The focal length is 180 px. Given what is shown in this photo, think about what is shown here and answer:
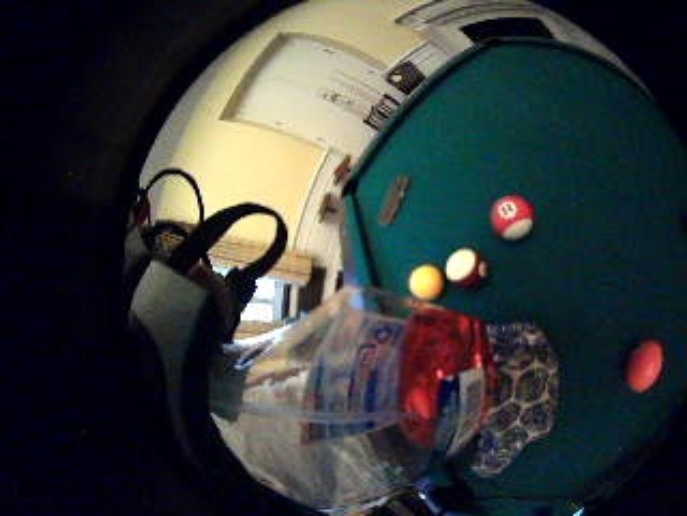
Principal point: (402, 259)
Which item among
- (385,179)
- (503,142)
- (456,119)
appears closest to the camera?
(503,142)

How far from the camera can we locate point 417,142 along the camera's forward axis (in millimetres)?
487

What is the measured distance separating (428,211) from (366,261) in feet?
0.743

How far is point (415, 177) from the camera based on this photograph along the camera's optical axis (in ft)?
1.470

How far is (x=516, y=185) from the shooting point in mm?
228

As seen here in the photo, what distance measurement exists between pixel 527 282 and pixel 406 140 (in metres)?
0.605

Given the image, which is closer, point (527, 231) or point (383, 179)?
point (527, 231)

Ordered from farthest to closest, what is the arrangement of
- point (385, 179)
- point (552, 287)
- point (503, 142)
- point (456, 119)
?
point (385, 179), point (456, 119), point (503, 142), point (552, 287)

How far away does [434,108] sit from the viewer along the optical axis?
0.461 m

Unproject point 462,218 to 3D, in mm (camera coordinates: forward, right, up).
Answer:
(302, 108, 76)

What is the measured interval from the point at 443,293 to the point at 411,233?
0.558ft

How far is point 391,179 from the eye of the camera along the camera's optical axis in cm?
55.3

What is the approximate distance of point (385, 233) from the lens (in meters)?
0.497

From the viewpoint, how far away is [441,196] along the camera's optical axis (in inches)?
14.05

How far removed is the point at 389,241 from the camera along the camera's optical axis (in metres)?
0.469

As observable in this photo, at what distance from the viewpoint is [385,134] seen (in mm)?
645

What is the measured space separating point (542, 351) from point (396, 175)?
574mm

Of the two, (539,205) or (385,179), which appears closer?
(539,205)

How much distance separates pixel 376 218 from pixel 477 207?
0.357m

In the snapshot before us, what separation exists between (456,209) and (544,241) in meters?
0.174

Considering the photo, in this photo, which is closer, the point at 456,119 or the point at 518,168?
the point at 518,168

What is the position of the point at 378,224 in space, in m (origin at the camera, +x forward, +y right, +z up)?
(0.540, -0.075, 0.111)

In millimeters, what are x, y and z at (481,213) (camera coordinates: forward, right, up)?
(272, 133, 78)
